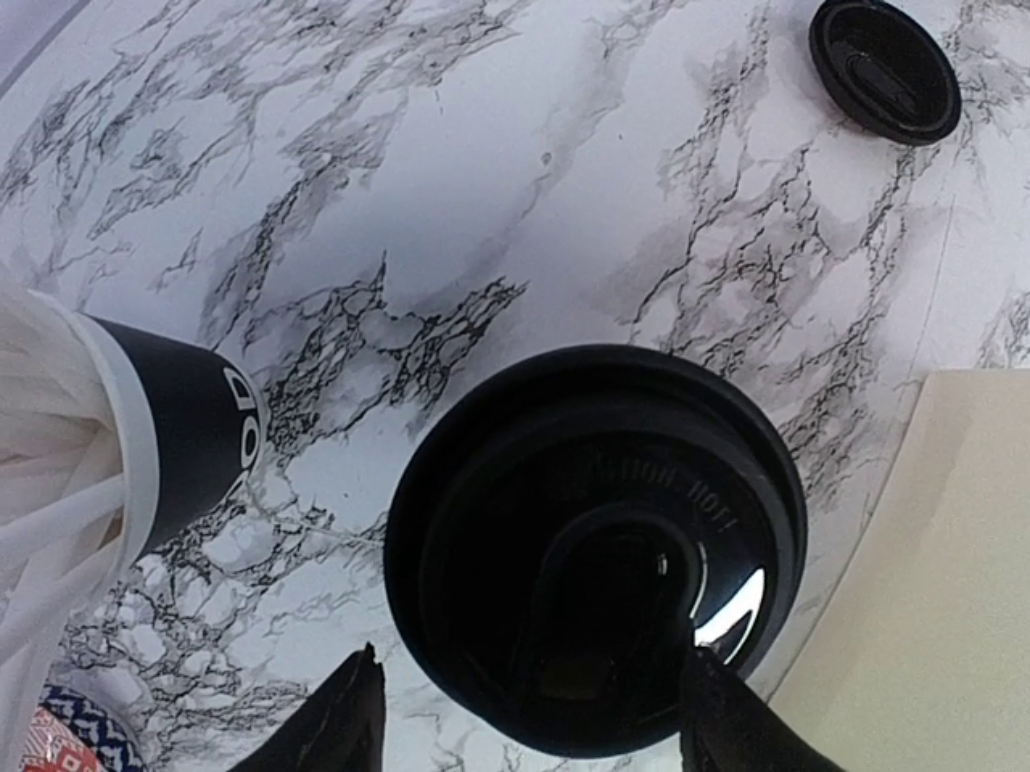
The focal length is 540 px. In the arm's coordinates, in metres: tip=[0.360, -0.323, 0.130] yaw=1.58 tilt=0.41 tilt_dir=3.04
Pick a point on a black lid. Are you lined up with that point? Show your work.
Black lid: at (602, 502)
Where the gripper would land: (528, 662)
Error right in the image ~ 0.014 m
Error up in the image ~ 0.033 m
Image right, in the arm's axes = (cos(yaw), sin(yaw)) = (cos(1.58), sin(1.58)) = (-0.009, 1.000)
Image up, in the arm's axes = (-sin(yaw), cos(yaw)) = (-1.000, -0.009)
Move = error right * image right + error up * image up = 0.014 * (-0.009, 1.000) + 0.033 * (-1.000, -0.009) = (-0.033, 0.014) m
Target = tip + move = (0.360, -0.323) + (-0.033, 0.014) = (0.327, -0.309) m
Distance to move = sqrt((-0.033)**2 + 0.014**2) = 0.036 m
Lined up (within 0.02 m)? 0.036 >= 0.02, so no
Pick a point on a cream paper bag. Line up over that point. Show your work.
Cream paper bag: at (910, 679)
Where the gripper would land: (528, 662)
Error right in the image ~ 0.143 m
Error up in the image ~ -0.055 m
Image right, in the arm's axes = (cos(yaw), sin(yaw)) = (cos(1.58), sin(1.58)) = (-0.009, 1.000)
Image up, in the arm's axes = (-sin(yaw), cos(yaw)) = (-1.000, -0.009)
Move = error right * image right + error up * image up = 0.143 * (-0.009, 1.000) + (-0.055) * (-1.000, -0.009) = (0.054, 0.143) m
Target = tip + move = (0.360, -0.323) + (0.054, 0.143) = (0.414, -0.180) m
Distance to move = sqrt(0.054**2 + 0.143**2) = 0.153 m
Lined up to begin with (within 0.02 m)? 0.153 >= 0.02, so no
